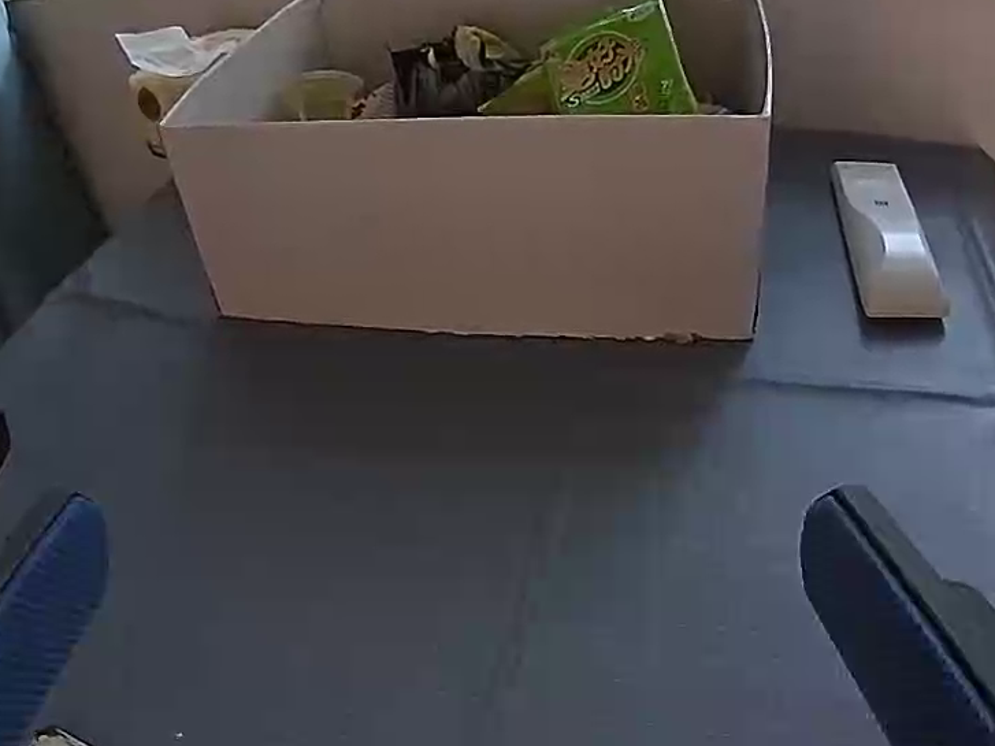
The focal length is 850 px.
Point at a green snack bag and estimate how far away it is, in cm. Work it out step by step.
Position in the image: (609, 65)
Endpoints: (551, 93), (678, 52)
Apparent size = sqrt((678 - 551)^2 + (93 - 52)^2) = 133 px
True size: about 6.9 cm
Distance from the camera = focal length * true size / apparent size = 850 * 6.9 / 133 = 44.1 cm
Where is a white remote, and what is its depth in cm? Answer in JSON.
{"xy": [898, 281], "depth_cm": 37.4}
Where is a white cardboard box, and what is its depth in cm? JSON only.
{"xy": [442, 226], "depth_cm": 38.7}
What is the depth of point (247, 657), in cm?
28.4
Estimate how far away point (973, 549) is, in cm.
26.8
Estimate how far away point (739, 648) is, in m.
0.261
